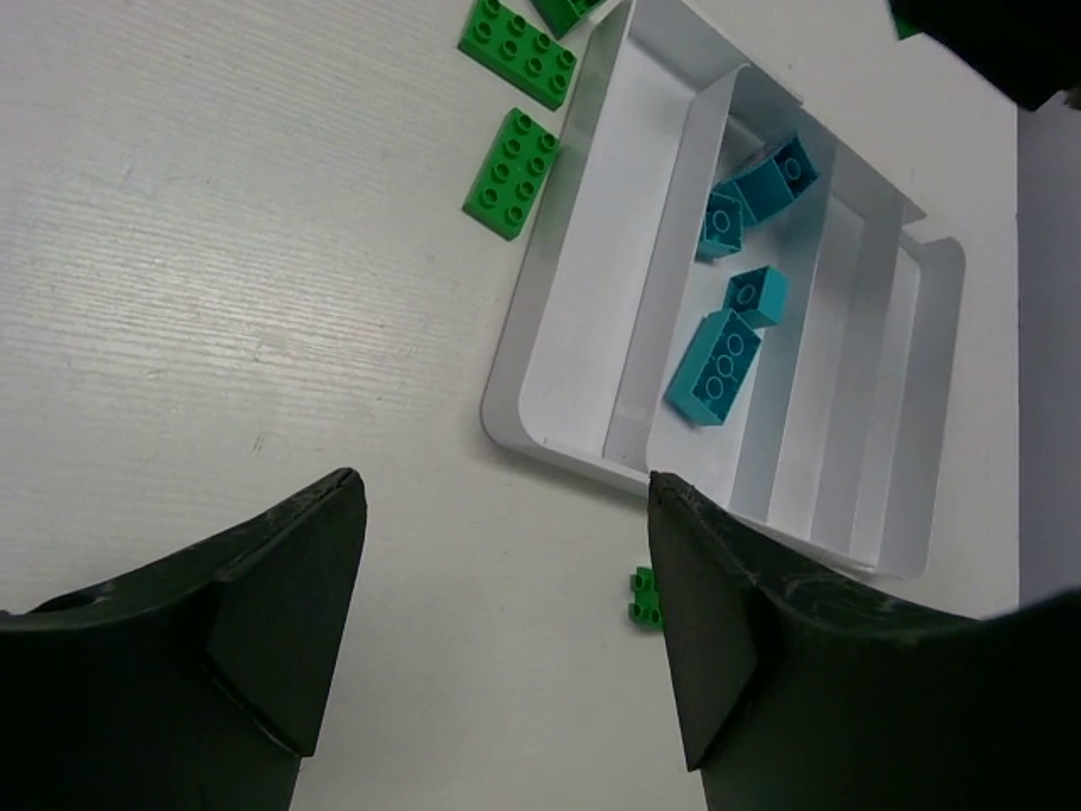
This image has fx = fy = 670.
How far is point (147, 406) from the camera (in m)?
0.267
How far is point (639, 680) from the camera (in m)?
0.377
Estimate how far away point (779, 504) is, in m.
0.438
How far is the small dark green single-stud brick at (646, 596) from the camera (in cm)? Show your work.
Real span: about 3.2 cm
Edges: (646, 568), (646, 627)
Apparent span = 627 - 568 = 59 px
Distance = focal length * real span / apparent span = 670 * 3.2 / 59 = 36.3 cm
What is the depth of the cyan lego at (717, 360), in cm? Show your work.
Real span: about 7.1 cm
Edges: (689, 419), (740, 316)
Apparent span = sqrt((740 - 689)^2 + (419 - 316)^2) = 115 px
Distance = focal length * real span / apparent span = 670 * 7.1 / 115 = 41.4 cm
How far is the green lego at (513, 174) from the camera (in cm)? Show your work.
Real span: about 3.1 cm
Edges: (486, 161), (539, 187)
Apparent span = sqrt((539 - 486)^2 + (187 - 161)^2) = 59 px
Distance = focal length * real span / apparent span = 670 * 3.1 / 59 = 35.2 cm
